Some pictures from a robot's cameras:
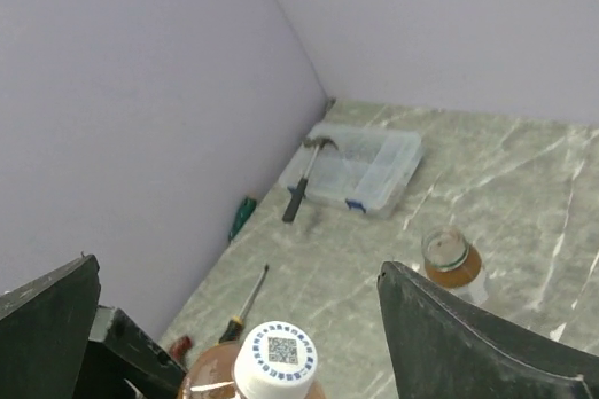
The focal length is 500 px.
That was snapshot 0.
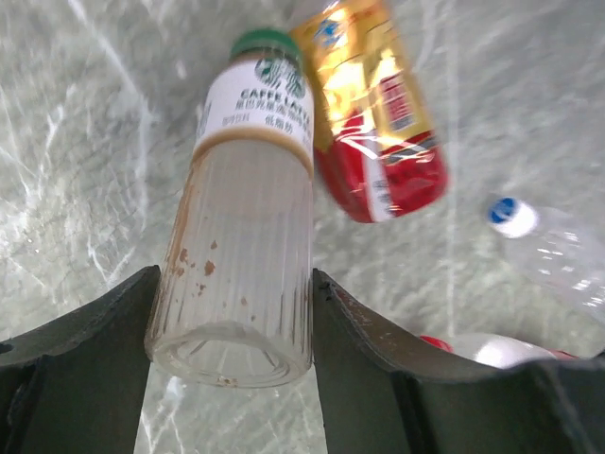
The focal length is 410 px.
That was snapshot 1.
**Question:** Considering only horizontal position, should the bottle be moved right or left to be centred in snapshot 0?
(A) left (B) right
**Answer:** (A)

